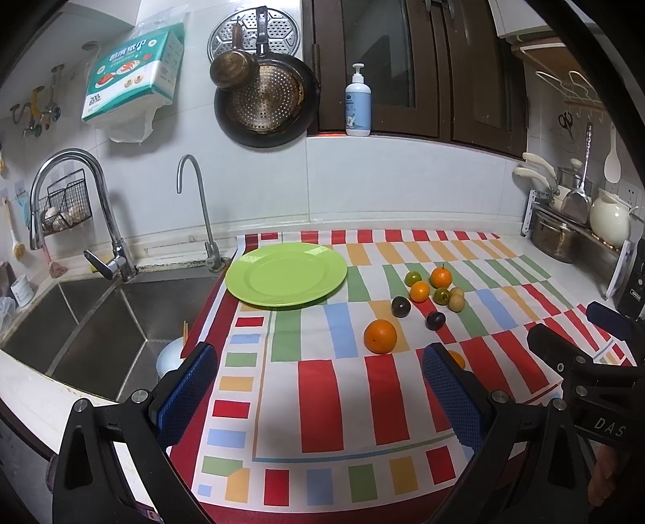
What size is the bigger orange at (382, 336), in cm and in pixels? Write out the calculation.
True size: about 4.0 cm
Edge pixels: (363, 336), (397, 336)
Size in pixels = 397 - 363 = 34 px
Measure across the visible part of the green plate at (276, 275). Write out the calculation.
True size: about 22.0 cm
Edge pixels: (225, 280), (346, 268)
Size in pixels = sqrt((346 - 225)^2 + (280 - 268)^2) = 122 px
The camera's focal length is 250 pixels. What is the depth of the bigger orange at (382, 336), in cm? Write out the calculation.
Depth = focal length * true size / size in pixels = 250 * 4.0 / 34 = 29.4 cm
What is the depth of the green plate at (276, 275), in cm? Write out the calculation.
Depth = focal length * true size / size in pixels = 250 * 22.0 / 122 = 45.1 cm
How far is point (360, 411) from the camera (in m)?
0.225
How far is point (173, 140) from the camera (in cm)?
45.6
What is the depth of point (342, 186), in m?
0.563
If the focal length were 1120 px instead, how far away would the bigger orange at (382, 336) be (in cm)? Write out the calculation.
Depth = focal length * true size / size in pixels = 1120 * 4.0 / 34 = 131.8 cm
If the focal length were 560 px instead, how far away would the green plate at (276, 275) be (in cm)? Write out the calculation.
Depth = focal length * true size / size in pixels = 560 * 22.0 / 122 = 101.0 cm
